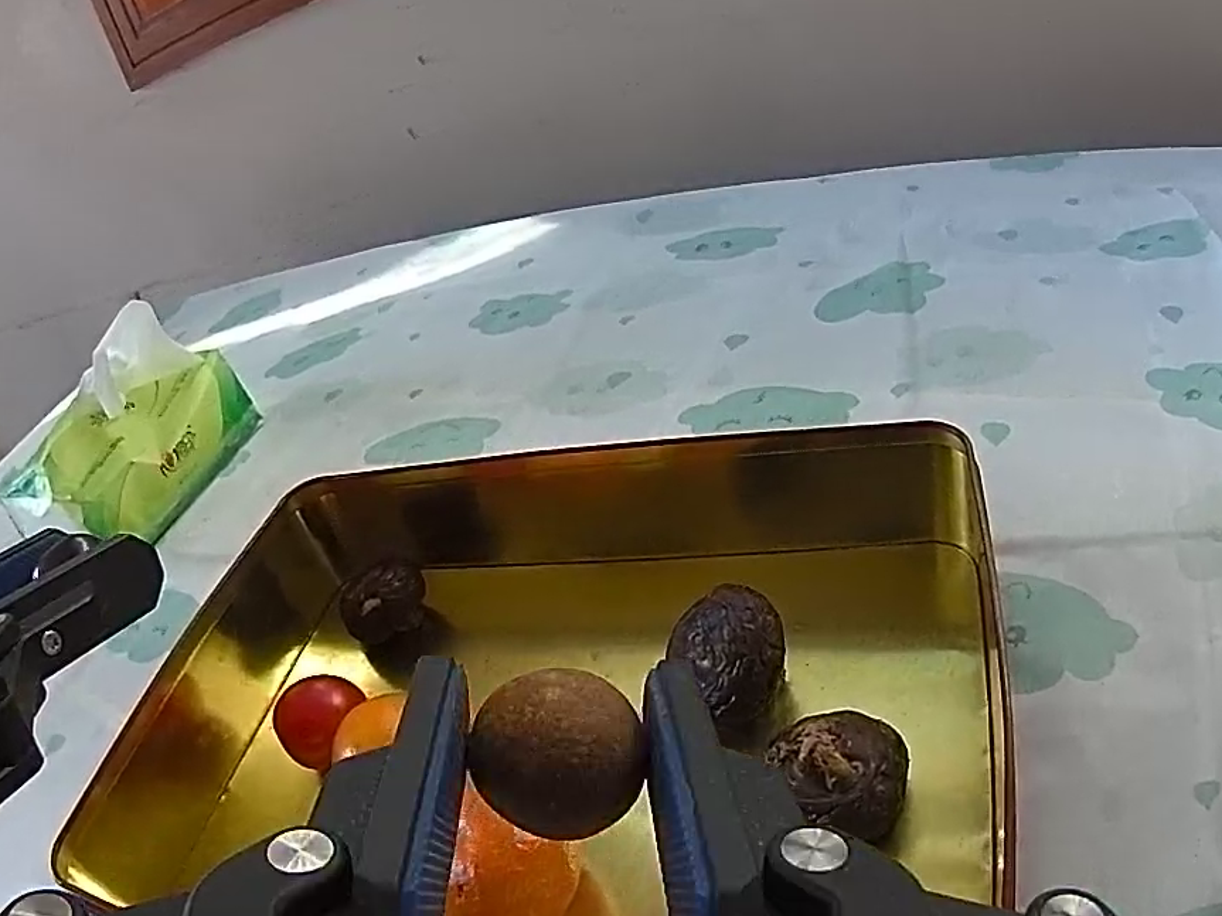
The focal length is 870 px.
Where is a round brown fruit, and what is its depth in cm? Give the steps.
Pixel: (555, 749)
Edge pixels: (496, 690), (622, 815)
Size in pixels = √((622 − 496)² + (815 − 690)²) = 177 px
Real size ≈ 2.3 cm
Depth = focal length × real size / size in pixels = 870 × 2.3 / 177 = 11.3 cm
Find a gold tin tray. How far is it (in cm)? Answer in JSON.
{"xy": [555, 558], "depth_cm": 30.6}
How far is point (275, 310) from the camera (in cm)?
65.2
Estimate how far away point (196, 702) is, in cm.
25.8
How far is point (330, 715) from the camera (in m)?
0.251
